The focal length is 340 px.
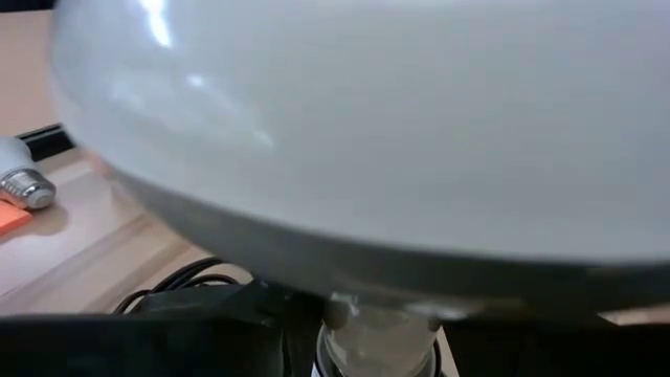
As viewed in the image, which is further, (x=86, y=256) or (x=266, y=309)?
(x=86, y=256)

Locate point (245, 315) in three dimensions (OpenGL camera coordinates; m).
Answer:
(-0.016, -0.021, -0.057)

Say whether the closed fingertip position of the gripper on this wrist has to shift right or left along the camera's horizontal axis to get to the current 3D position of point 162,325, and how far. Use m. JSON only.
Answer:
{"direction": "left", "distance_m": 0.028}

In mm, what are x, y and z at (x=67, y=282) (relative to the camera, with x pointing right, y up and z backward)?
(-163, -54, -202)

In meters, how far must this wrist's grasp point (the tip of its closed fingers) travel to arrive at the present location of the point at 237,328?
0.075

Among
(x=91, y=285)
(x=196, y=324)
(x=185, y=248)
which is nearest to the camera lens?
(x=196, y=324)

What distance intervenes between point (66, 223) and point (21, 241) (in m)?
0.026

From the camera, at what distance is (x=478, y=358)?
2.79 inches

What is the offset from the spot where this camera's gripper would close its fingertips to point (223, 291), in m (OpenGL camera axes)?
(-0.066, -0.029, -0.054)

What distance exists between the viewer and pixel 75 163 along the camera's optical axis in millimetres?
306

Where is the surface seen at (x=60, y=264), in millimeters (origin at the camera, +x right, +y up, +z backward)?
(-176, -46, -212)

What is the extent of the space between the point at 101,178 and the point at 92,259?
0.334 feet

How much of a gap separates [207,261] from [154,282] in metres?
0.033

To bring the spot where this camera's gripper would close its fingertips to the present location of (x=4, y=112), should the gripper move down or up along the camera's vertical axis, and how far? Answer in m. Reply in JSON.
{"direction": "up", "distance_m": 0.109}

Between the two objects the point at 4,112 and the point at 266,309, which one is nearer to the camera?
the point at 266,309

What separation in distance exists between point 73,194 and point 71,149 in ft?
0.275

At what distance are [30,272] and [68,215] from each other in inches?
2.20

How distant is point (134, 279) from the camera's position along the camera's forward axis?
20.8 cm

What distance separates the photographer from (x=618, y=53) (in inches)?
2.47

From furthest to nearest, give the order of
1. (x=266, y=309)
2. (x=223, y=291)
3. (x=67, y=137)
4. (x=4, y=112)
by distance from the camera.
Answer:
(x=4, y=112)
(x=67, y=137)
(x=223, y=291)
(x=266, y=309)

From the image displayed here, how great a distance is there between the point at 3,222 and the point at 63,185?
54 mm

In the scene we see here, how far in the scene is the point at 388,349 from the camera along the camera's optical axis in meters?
0.096

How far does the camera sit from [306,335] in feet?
0.242

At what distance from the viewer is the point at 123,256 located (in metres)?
0.222

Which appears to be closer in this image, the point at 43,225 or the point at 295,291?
the point at 295,291

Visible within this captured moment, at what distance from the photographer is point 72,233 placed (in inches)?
9.26

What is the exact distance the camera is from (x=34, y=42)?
615mm
